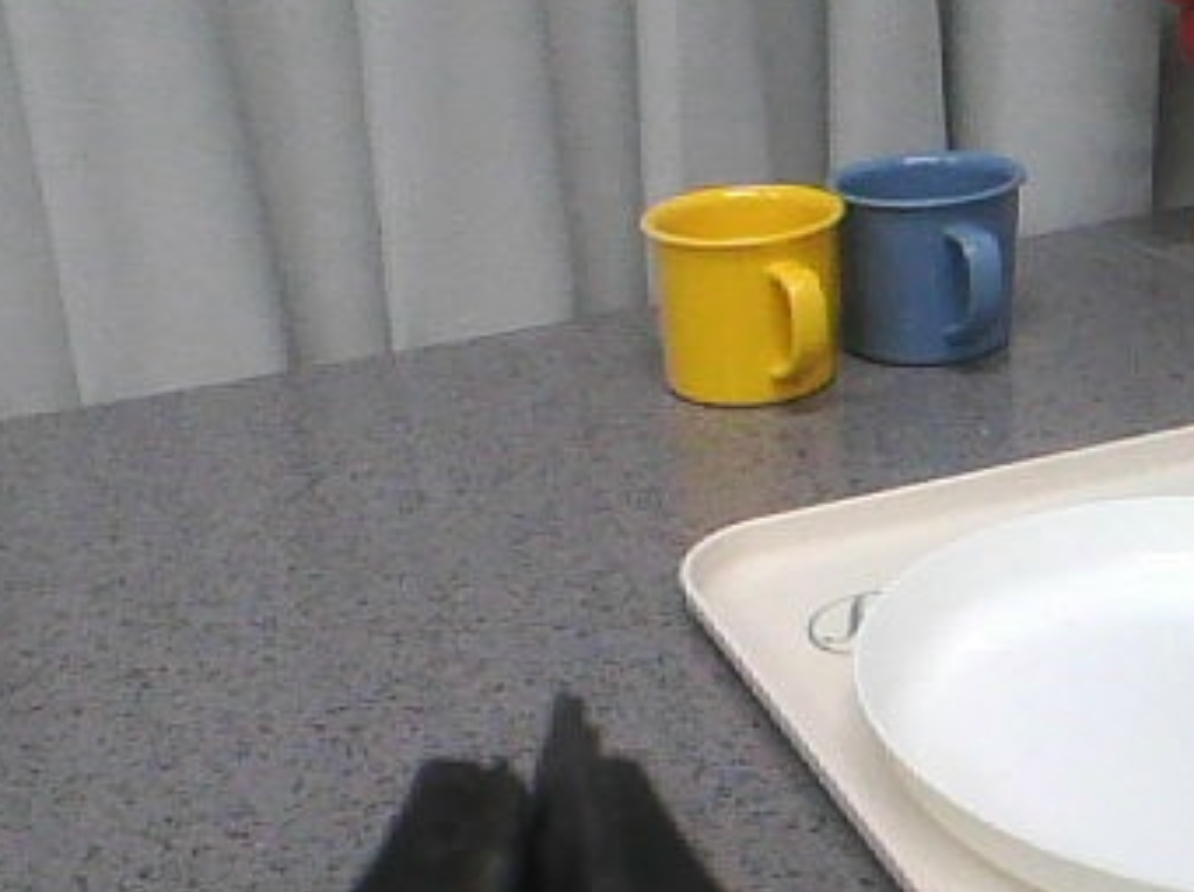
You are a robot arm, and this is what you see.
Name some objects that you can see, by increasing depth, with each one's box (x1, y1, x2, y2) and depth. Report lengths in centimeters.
- yellow mug: [644, 185, 844, 406], 63.6 cm
- blue mug: [833, 150, 1026, 364], 66.0 cm

